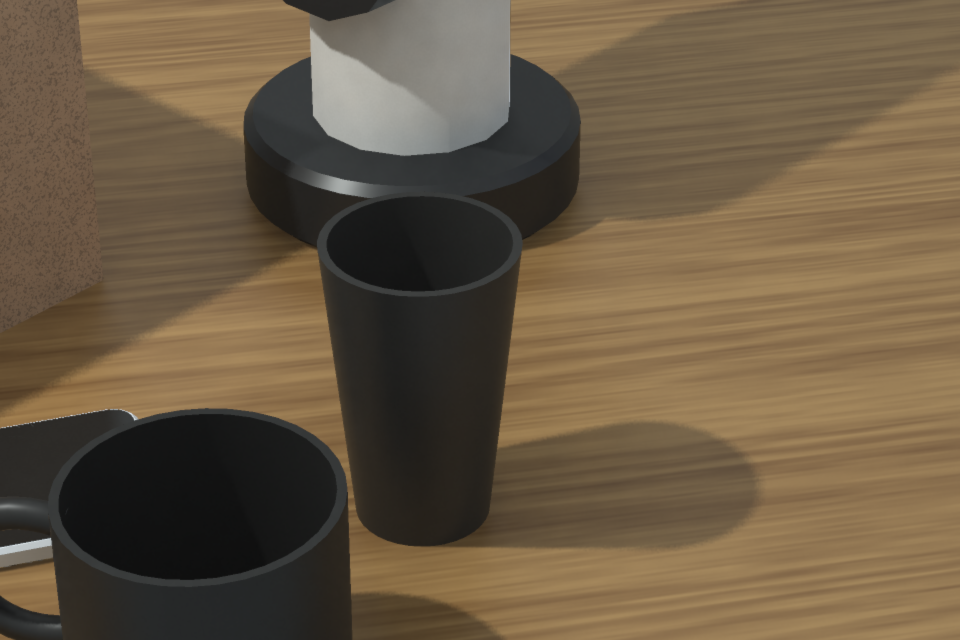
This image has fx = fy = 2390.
distance from camera to the spot at 642,305? No need to be exact.
Answer:
~0.92 m.
distance from camera to the cup at pixel 421,356? No need to be exact.
Answer:
~0.75 m.
distance from camera to the spot at 812,45? No need to be exact.
Answer:
~1.12 m.
distance from camera to the spot at 48,625? No need to be exact.
Answer:
~0.73 m.
distance from camera to the spot at 690,8? No need to be exact.
Answer:
~1.15 m.
